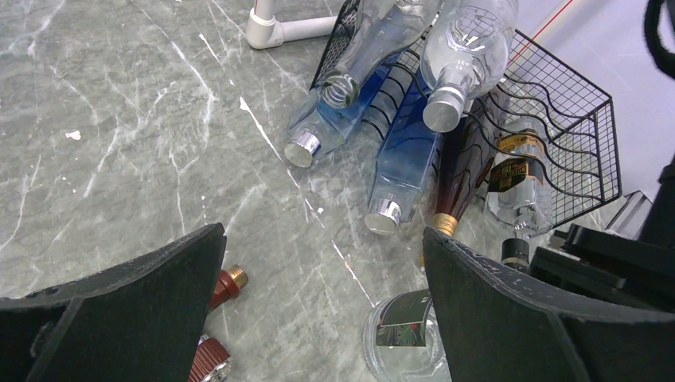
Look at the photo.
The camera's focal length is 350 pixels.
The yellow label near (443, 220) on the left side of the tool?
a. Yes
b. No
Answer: b.
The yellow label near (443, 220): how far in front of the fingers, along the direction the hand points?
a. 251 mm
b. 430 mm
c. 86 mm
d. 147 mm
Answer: d.
